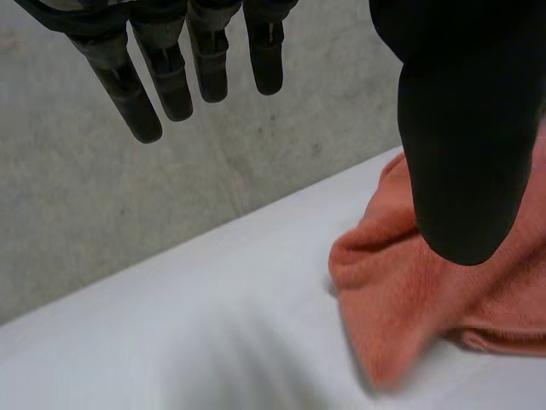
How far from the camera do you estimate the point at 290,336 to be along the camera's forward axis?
279 millimetres

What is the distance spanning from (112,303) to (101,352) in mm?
134

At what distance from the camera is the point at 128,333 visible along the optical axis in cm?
37.4

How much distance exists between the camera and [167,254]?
627 millimetres

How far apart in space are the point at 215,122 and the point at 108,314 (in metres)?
0.390

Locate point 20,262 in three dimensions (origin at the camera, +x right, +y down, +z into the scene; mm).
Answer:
(-427, 92, 560)

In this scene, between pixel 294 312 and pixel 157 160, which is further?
pixel 157 160

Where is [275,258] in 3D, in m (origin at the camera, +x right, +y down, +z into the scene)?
(0.003, 0.065, 0.433)

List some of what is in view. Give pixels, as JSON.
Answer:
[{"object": "towel", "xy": [427, 299]}]

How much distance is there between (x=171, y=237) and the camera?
65.3 cm

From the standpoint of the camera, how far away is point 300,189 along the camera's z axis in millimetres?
750

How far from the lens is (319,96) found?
2.420ft

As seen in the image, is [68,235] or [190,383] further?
[68,235]

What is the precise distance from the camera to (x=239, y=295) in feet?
1.221

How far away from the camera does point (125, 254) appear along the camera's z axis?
624mm

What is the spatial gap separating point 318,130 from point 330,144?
45 millimetres

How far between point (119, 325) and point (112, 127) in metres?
0.351

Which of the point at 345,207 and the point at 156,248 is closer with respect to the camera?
the point at 345,207
